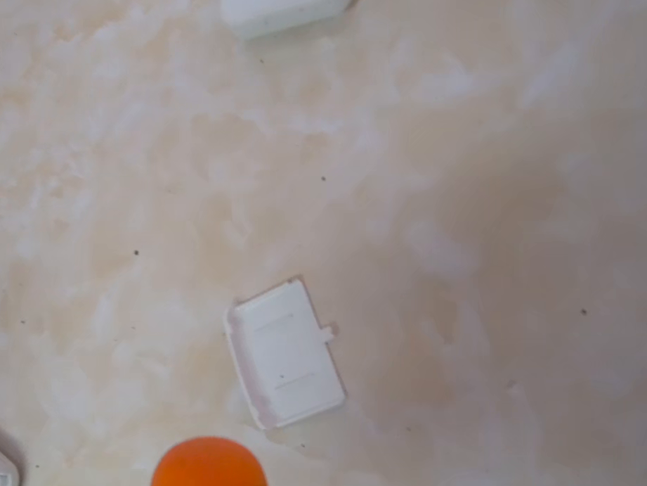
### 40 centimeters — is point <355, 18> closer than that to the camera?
yes

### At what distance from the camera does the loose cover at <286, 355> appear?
Estimated at 18.5 centimeters.

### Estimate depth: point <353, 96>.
Looks like 20.5 centimeters.

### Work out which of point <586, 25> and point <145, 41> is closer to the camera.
The closer one is point <586, 25>.

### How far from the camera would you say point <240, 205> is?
The depth is 20.7 centimeters.

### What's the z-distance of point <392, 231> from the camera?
Roughly 18.9 centimeters.

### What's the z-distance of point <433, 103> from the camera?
19.6 centimeters.

